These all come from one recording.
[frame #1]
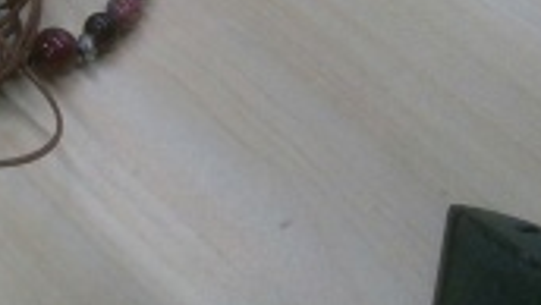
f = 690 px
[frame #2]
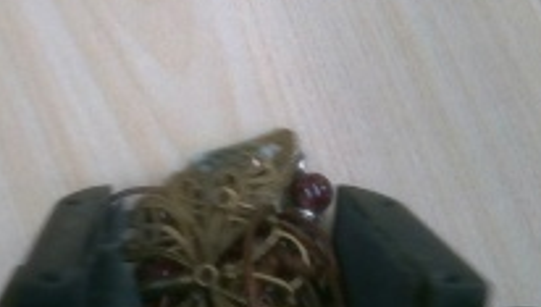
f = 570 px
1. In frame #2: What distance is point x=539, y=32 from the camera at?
About 0.130 metres from the camera.
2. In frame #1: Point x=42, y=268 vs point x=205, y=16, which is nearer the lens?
Point x=42, y=268 is closer to the camera.
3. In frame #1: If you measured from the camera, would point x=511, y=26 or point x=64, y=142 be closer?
Point x=64, y=142 is in front.
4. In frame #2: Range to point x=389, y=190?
The depth is 0.119 metres.
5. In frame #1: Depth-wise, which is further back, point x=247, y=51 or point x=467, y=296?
It would be point x=247, y=51.
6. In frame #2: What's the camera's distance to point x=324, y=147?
0.118 metres.
